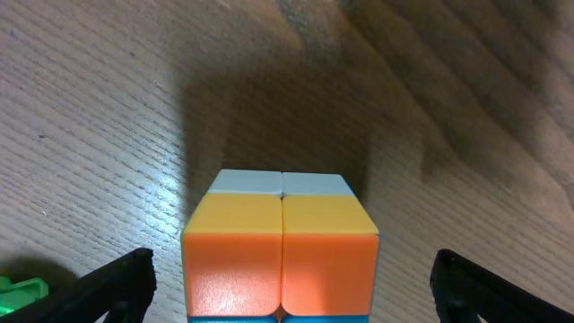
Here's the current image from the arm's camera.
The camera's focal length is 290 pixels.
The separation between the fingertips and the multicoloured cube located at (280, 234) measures 3 cm.
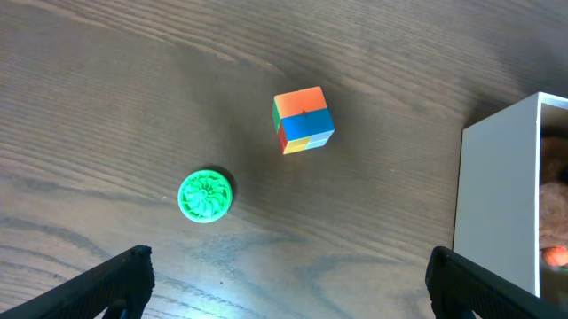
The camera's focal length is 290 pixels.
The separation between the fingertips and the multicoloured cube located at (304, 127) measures 20 cm.
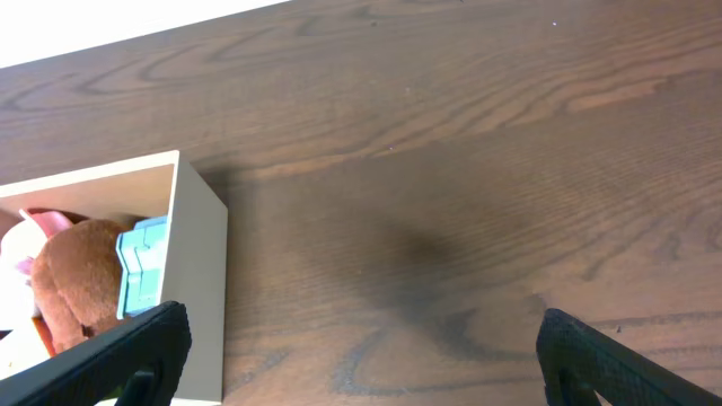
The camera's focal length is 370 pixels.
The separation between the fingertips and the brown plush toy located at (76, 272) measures 29 cm.
